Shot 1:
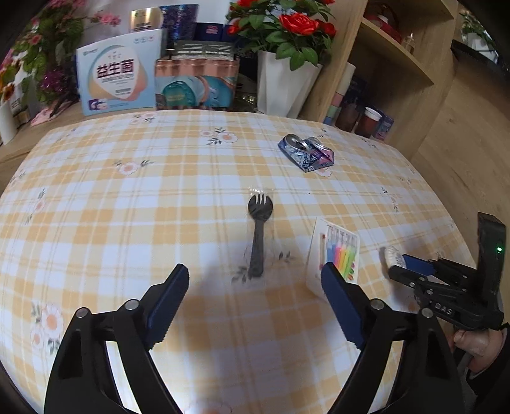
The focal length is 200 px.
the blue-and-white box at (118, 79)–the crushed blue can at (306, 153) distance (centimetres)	52.8
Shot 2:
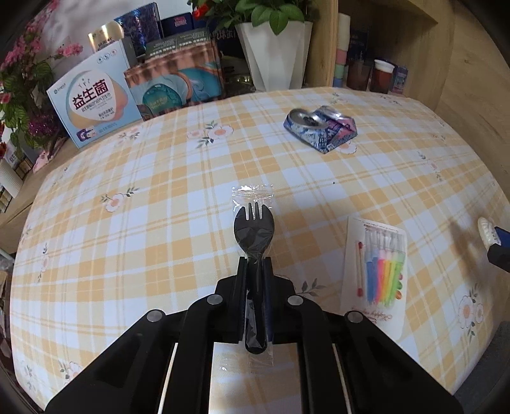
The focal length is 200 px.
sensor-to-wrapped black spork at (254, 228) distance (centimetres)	14.0
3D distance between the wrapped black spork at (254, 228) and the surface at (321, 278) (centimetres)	6.8
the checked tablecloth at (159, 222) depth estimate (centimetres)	18.4
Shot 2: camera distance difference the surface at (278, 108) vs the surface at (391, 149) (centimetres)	7.2
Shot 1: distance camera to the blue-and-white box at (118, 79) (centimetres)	34.6
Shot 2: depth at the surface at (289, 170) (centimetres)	21.3
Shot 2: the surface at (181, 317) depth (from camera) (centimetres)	7.1
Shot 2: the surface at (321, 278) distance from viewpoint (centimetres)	14.3
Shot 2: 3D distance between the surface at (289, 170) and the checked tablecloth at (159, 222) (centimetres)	15.0
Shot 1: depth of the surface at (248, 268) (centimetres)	18.4
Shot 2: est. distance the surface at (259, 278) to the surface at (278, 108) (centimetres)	29.4
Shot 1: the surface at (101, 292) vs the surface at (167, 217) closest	surface at (101, 292)
